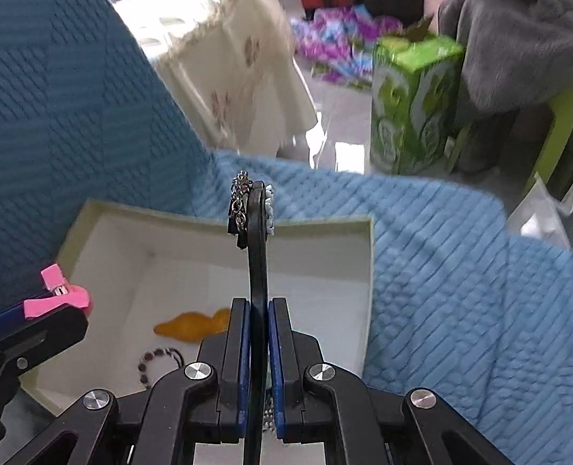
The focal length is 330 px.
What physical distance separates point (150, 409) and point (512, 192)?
3.029 ft

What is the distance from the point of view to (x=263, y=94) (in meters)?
0.606

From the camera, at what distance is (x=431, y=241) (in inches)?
11.06

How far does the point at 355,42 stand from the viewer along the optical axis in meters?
1.034

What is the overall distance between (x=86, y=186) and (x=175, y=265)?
122 mm

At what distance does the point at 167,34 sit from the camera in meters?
0.359

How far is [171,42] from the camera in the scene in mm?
355

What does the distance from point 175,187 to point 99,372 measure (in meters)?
0.219

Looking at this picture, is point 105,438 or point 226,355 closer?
point 105,438

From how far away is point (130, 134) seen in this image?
281 millimetres

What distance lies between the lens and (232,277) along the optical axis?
11.98 inches

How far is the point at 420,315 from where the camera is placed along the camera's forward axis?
0.252 meters

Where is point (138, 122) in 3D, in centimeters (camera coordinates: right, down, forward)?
(-14.5, -10.9, 28.6)

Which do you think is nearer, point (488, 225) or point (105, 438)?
point (105, 438)

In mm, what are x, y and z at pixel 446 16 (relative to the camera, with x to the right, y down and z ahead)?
(373, -474, 549)

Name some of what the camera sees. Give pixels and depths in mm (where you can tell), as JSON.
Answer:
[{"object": "beaded bracelet", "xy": [156, 361]}, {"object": "blue quilted cover", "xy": [496, 320], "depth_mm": 231}, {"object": "black cord", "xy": [257, 241]}]

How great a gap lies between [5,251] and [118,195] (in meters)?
0.127

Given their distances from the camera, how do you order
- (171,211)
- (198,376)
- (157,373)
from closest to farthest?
(198,376) < (157,373) < (171,211)
